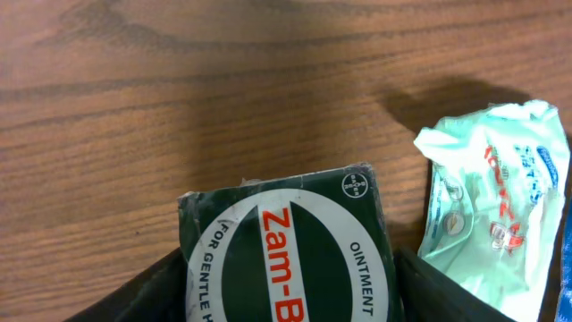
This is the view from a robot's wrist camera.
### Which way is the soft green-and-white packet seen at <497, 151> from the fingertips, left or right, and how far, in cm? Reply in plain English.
The horizontal offset in the image from the tool tip to the soft green-and-white packet seen at <497, 151> is 8.5 cm to the right.

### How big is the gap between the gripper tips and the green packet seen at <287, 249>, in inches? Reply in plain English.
Straight-line range from the fingertips to the green packet seen at <287, 249>: 0.8 in.

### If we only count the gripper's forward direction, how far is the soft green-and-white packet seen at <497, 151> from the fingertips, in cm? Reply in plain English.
Looking down the gripper's axis, the fingertips are behind the soft green-and-white packet seen at <497, 151> by 3.5 cm.

